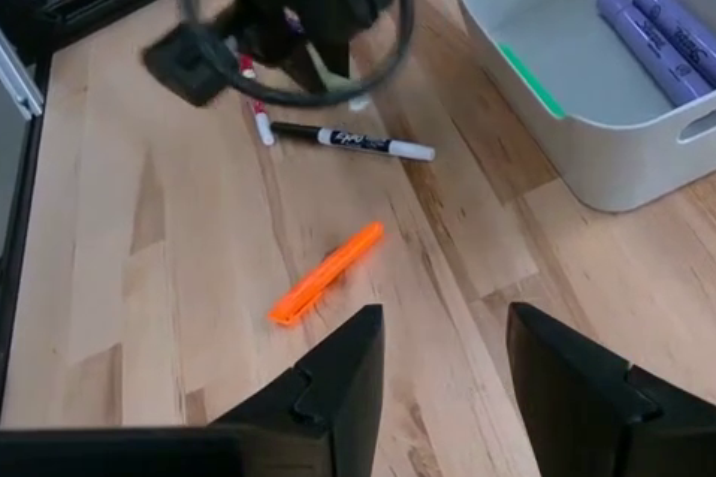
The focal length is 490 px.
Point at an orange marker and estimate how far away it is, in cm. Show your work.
Pixel: (308, 290)
Edge pixels: (277, 321), (380, 223)
Span in pixels = √((380 − 277)² + (321 − 223)²) = 142 px
True span ≈ 8.6 cm
Distance = focal length × true span / span in pixels = 490 × 8.6 / 142 = 29.7 cm
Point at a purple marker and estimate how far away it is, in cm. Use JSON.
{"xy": [680, 81], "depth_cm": 27.5}
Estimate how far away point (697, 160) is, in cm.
24.0
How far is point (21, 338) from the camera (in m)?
0.35
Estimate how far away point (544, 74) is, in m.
0.33
